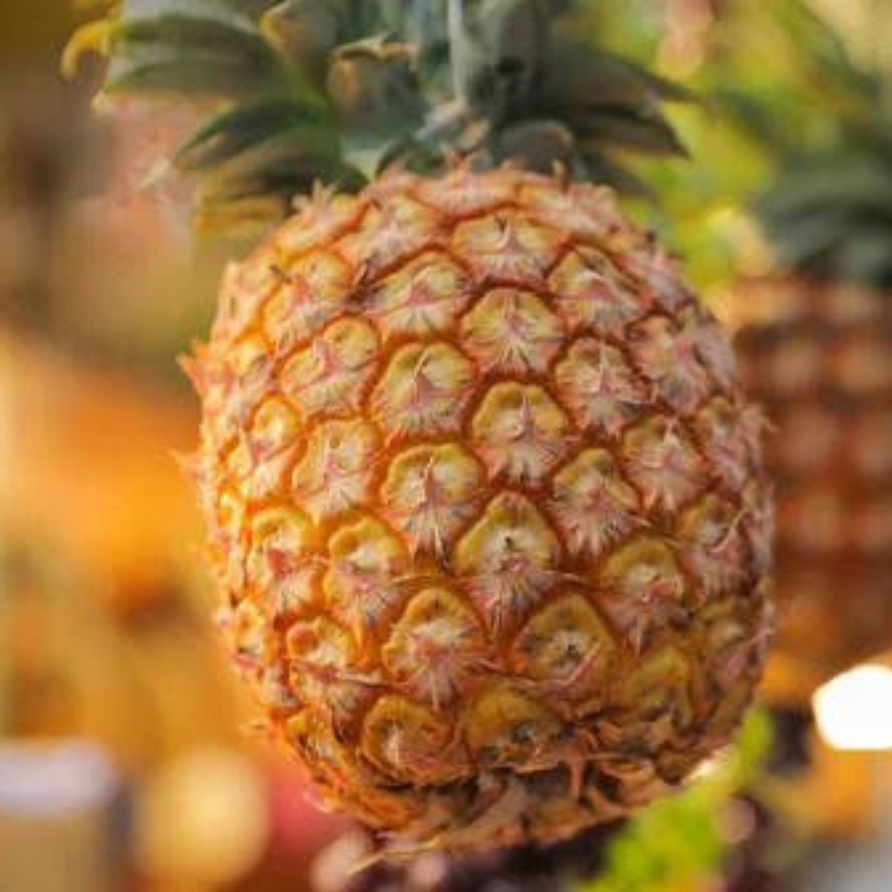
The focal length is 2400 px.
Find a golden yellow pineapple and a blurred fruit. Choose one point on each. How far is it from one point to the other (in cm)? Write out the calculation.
Golden yellow pineapple: at (481, 505), depth ≈ 56.9 cm
Blurred fruit: at (856, 465), depth ≈ 80.2 cm
Difference across the image ≈ 9.9 cm
Depth difference = 80.2 - 56.9 = 23.3 cm
Total distance = √(difference across the image² + depth difference²) = √(9.9² + 23.3²) = 25.3 cm
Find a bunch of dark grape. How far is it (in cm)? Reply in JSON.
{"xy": [760, 848], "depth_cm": 82.1}
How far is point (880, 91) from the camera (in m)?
0.890
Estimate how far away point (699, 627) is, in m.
0.590
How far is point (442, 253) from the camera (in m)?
0.587
